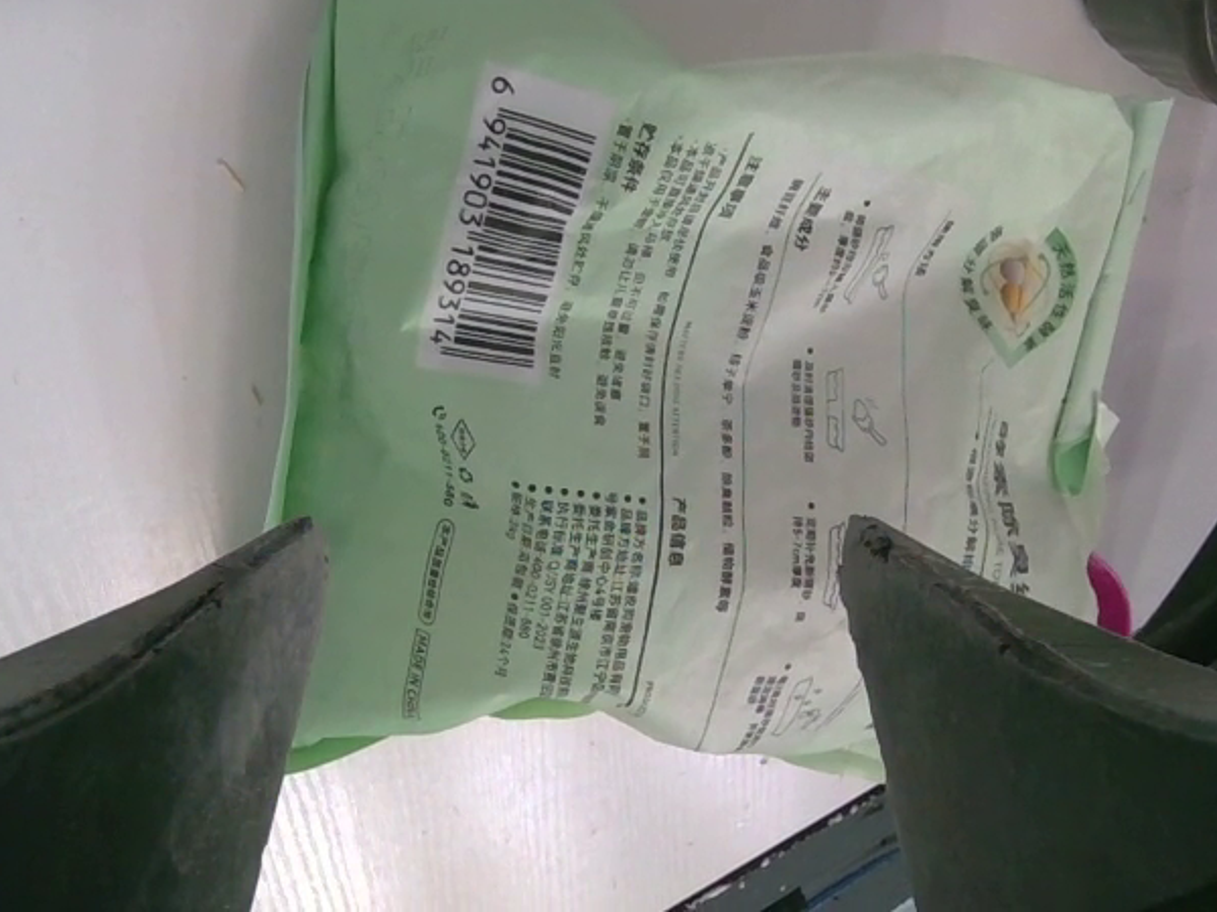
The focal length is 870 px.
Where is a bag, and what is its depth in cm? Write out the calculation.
Position in the image: (708, 302)
Endpoints: (681, 745), (740, 64)
Apparent span = sqrt((740 - 681)^2 + (745 - 64)^2) = 684 px
Actual span: about 17.9 cm
Depth = focal length * actual span / apparent span = 870 * 17.9 / 684 = 22.8 cm
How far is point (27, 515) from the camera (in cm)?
23.1
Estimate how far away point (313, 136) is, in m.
0.204
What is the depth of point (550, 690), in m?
0.230
